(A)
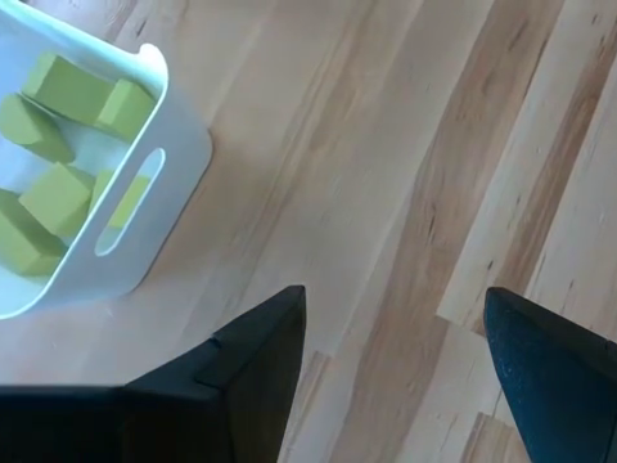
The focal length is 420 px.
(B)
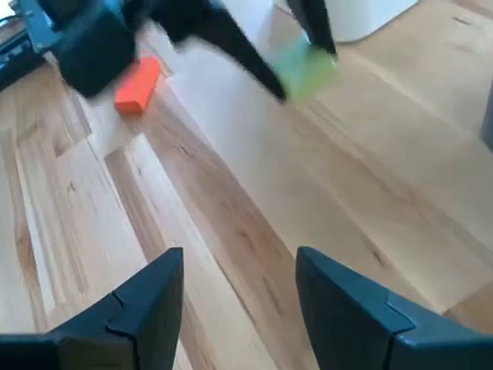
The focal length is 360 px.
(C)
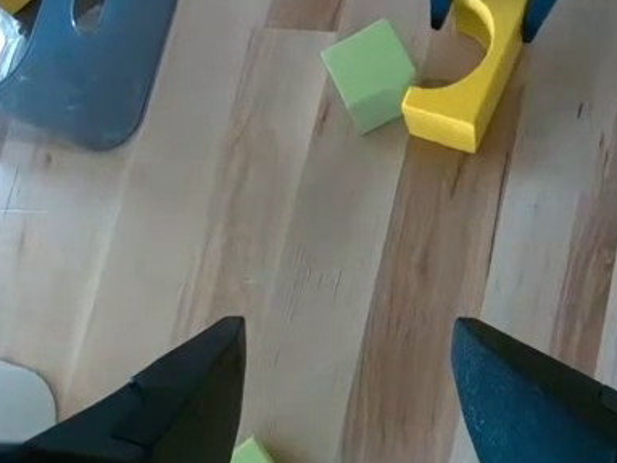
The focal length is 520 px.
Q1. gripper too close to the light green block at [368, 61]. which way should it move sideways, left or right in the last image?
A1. Left

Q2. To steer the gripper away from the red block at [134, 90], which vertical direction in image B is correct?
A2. Down

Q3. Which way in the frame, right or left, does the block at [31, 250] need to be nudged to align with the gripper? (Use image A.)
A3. Right

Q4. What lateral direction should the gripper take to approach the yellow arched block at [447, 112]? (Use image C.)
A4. Right

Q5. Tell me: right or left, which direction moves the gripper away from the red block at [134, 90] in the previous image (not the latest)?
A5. Right

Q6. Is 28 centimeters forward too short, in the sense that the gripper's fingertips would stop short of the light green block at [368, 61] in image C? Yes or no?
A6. No

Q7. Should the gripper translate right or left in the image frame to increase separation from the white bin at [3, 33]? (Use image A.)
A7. Right

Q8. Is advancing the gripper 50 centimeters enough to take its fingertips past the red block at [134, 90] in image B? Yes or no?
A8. Yes

